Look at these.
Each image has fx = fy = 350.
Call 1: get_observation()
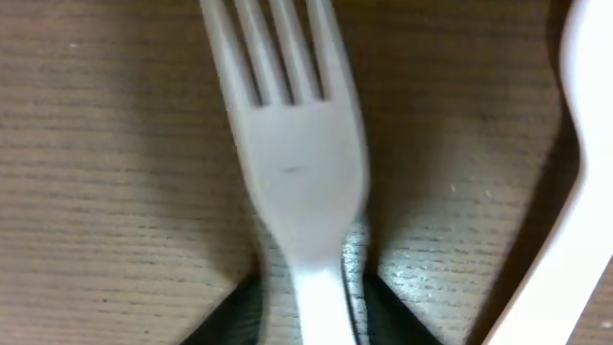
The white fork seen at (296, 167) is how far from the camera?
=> About 7.6 centimeters
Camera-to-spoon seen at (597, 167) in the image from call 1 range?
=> About 7.1 centimeters
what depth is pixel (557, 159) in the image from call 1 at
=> About 7.5 centimeters
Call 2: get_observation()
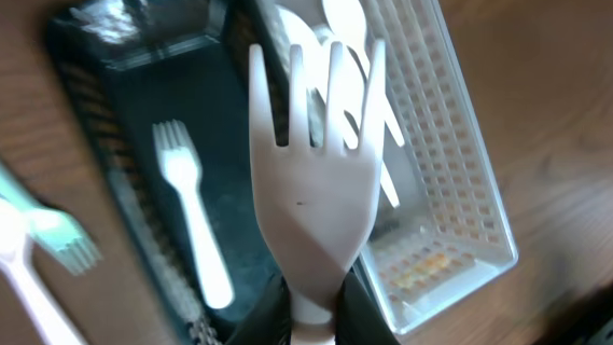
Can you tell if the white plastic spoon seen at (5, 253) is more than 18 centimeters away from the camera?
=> Yes
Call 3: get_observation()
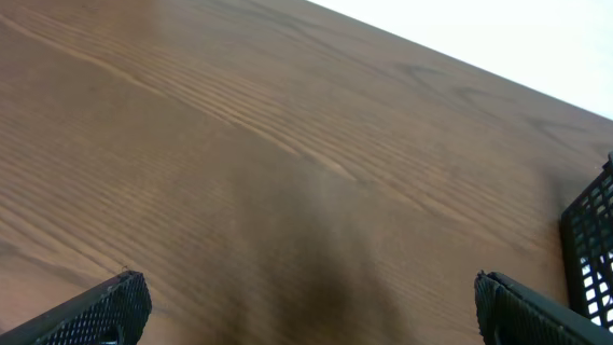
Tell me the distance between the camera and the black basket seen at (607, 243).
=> About 29.1 centimeters
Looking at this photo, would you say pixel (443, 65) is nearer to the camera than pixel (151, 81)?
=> No
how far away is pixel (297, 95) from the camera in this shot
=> About 41.4 centimeters
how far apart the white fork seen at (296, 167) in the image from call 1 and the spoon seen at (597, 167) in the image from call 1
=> About 6.2 centimeters
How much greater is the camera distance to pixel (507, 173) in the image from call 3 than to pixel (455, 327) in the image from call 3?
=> About 13.3 centimeters
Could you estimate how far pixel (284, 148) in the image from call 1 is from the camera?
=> About 7.4 centimeters
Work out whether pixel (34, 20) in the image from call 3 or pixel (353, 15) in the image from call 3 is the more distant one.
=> Pixel (353, 15) in the image from call 3
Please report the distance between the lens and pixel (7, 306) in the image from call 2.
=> About 25.7 centimeters
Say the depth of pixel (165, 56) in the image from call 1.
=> About 6.8 centimeters
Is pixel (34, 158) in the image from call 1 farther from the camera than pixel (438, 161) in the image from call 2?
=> No
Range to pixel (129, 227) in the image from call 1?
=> About 8.8 centimeters
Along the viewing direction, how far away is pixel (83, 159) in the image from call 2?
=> About 27.1 centimeters
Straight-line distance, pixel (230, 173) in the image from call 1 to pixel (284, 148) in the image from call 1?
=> About 1.5 centimeters
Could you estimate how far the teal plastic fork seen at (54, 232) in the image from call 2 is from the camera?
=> About 26.2 centimeters
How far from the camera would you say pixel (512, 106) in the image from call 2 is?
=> About 40.2 centimeters
